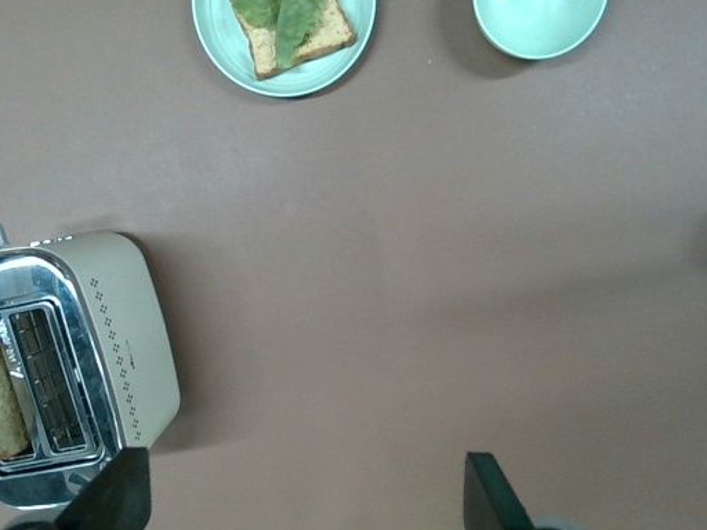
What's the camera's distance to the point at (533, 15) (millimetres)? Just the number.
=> 588
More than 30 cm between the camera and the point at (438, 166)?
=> yes
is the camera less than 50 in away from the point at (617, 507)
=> yes
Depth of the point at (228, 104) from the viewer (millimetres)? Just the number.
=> 618
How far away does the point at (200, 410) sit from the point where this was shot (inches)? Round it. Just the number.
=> 26
